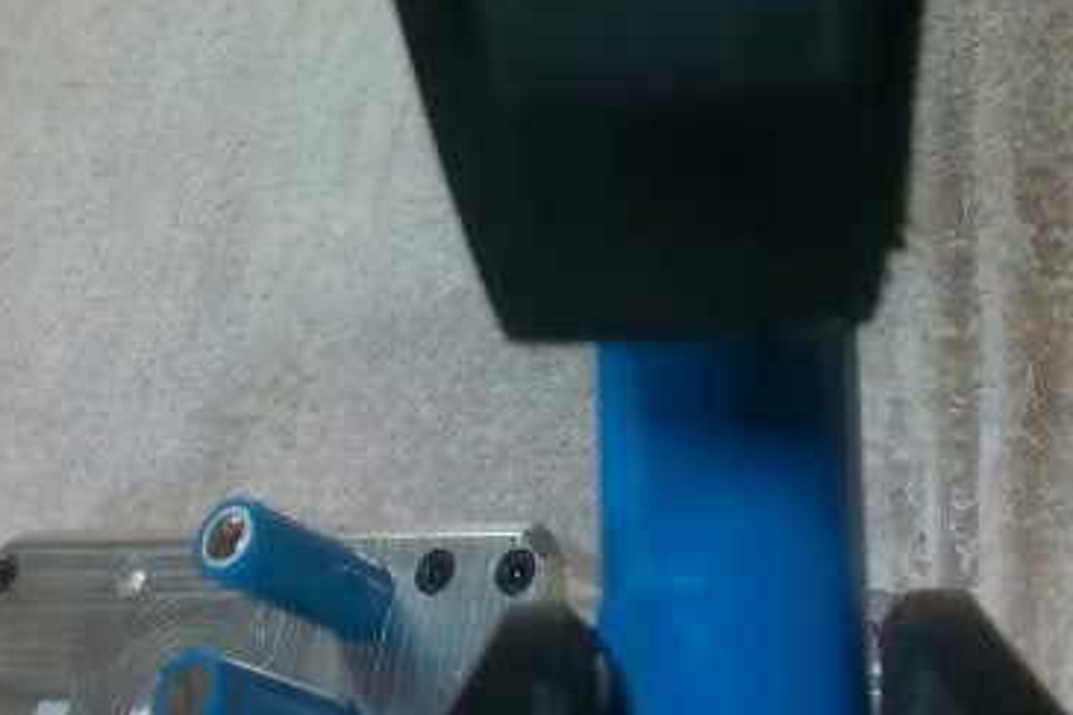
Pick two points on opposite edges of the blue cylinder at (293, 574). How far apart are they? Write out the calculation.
Real size ~ 1.6 cm
Opposite edges: (278, 605), (313, 534)
Apparent size = sqrt((313 - 278)**2 + (605 - 534)**2) = 79 px
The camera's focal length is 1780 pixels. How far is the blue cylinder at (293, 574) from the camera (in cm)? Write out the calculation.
Distance from the camera = focal length * real size / apparent size = 1780 * 1.6 / 79 = 36.1 cm
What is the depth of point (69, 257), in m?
0.617
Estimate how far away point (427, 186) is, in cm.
54.6
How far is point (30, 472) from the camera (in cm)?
57.6
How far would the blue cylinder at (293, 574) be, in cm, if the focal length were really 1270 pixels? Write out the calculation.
Distance from the camera = focal length * real size / apparent size = 1270 * 1.6 / 79 = 25.7 cm
